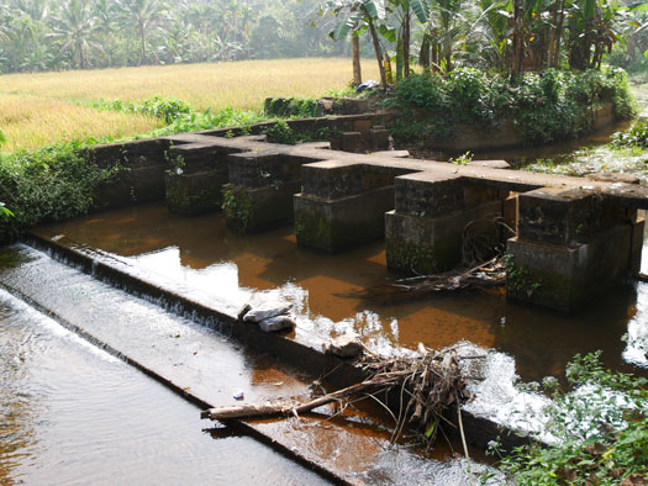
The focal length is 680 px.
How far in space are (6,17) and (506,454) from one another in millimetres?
49790

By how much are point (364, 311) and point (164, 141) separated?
18.8ft

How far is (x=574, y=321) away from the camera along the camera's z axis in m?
5.50

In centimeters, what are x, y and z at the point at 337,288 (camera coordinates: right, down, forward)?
(13, 44, 662)

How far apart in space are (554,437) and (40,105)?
47.5 feet

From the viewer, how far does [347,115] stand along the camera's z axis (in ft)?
45.6

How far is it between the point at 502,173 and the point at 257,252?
9.72 ft

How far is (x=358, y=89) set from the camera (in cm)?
1590

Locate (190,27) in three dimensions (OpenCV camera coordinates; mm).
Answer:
(-10443, -16893, 53434)

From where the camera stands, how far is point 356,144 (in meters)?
12.7

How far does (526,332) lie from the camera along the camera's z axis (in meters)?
5.34

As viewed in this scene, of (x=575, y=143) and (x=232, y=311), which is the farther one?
(x=575, y=143)

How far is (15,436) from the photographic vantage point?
466 cm

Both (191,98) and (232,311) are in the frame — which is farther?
(191,98)

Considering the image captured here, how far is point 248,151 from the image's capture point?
30.2 ft

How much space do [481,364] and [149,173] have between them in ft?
23.5

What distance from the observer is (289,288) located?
6.72 metres

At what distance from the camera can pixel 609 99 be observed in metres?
18.6

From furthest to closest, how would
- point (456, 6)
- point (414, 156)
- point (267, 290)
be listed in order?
point (456, 6) → point (414, 156) → point (267, 290)

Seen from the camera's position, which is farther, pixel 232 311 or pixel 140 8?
pixel 140 8

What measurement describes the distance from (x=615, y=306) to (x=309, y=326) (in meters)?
2.64

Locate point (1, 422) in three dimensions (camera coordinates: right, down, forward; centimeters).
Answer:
(-227, 127, 485)

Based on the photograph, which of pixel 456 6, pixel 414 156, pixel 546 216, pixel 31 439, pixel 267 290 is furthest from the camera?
pixel 456 6
